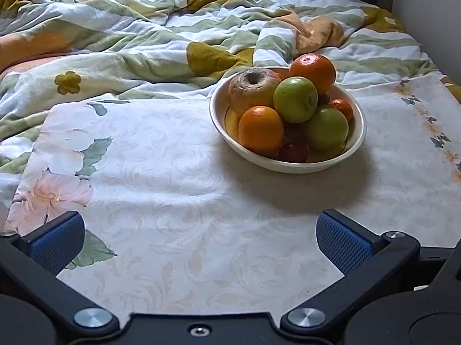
1. From where this photo was taken, how far away is the white bowl?
Options: 1152 millimeters | 459 millimeters | 727 millimeters
459 millimeters
2. Edge to edge, how wide is the green apple at [295, 98]?
Options: 50 millimeters | 84 millimeters
50 millimeters
3. Roughly how far is the white bowl at [219, 100] from the green apple at [295, 98] in the actual scene?
Options: 230 millimeters | 159 millimeters | 110 millimeters | 76 millimeters
110 millimeters
